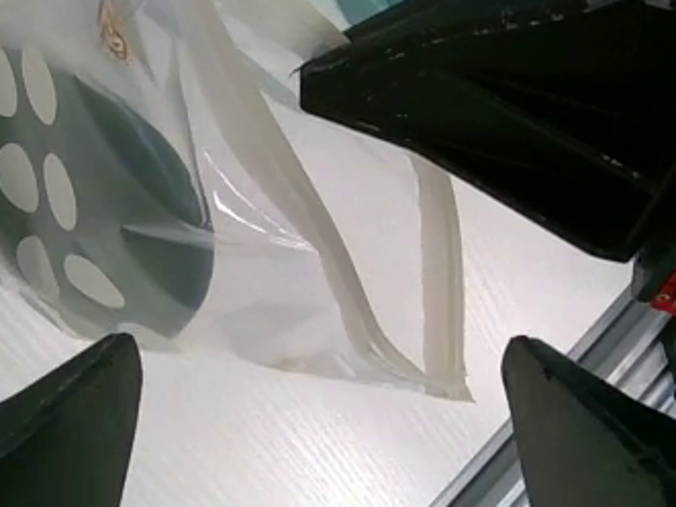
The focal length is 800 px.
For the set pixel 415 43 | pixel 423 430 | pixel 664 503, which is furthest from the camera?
pixel 423 430

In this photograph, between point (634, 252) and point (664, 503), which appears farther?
point (634, 252)

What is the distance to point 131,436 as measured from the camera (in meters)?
0.143

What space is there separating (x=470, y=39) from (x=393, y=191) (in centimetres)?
20.0

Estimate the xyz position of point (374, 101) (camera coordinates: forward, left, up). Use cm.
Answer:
(17.4, -0.8, 3.3)

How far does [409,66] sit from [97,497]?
100 millimetres

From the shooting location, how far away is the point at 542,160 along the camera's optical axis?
6.70 inches

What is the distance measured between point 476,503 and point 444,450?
0.173 feet

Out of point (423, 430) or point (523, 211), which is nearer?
point (523, 211)

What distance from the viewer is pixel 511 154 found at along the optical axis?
0.172 metres

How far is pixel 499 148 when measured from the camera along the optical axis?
0.565 feet

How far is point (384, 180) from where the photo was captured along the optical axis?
0.346 metres

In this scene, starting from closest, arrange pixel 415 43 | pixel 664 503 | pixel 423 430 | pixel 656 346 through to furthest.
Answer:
pixel 664 503 < pixel 415 43 < pixel 423 430 < pixel 656 346

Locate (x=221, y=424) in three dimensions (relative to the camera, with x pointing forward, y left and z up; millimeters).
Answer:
(332, 48, -71)

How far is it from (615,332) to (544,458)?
38.1cm

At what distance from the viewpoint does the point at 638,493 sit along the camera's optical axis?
0.288 feet

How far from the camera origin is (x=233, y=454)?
340 millimetres

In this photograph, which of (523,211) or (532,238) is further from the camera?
(532,238)

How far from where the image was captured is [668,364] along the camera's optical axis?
521 millimetres

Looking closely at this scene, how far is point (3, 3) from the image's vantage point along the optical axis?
0.782 feet

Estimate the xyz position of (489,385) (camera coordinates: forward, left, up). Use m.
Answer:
(0.425, -0.081, -0.070)

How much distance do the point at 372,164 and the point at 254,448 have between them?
13.3 centimetres
